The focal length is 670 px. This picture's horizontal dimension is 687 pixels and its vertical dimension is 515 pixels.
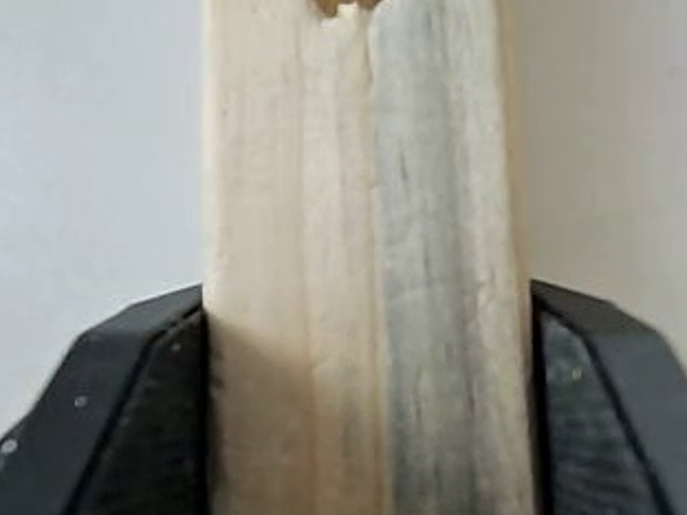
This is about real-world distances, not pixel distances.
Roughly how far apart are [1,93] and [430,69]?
7.8 cm

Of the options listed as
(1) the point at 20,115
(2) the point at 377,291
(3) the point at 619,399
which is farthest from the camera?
(1) the point at 20,115

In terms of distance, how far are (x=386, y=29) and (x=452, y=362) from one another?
0.142 feet

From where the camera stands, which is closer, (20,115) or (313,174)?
(313,174)

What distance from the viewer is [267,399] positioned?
0.08 m

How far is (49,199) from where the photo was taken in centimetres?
11.6

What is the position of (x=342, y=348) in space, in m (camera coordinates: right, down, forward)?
(0.000, 0.011, 0.083)

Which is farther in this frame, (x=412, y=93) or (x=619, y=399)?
(x=412, y=93)

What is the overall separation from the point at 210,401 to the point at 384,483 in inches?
0.95

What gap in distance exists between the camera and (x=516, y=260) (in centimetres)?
8.0

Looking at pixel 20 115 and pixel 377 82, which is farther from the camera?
pixel 20 115

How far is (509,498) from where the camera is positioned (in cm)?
7.6

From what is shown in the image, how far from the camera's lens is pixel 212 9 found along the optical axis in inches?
3.58

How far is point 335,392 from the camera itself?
82mm

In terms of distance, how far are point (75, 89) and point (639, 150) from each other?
0.09m

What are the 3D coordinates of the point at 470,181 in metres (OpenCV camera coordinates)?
(0.016, -0.009, 0.082)

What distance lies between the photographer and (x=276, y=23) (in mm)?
90

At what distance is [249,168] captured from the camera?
0.09 m

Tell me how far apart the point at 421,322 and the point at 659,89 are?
2.29 inches

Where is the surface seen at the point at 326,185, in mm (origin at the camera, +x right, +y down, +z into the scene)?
(-2, -9, 86)

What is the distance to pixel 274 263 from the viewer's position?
0.09 metres

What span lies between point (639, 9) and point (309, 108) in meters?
0.06

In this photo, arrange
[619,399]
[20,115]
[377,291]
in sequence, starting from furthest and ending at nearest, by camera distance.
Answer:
[20,115] > [377,291] > [619,399]
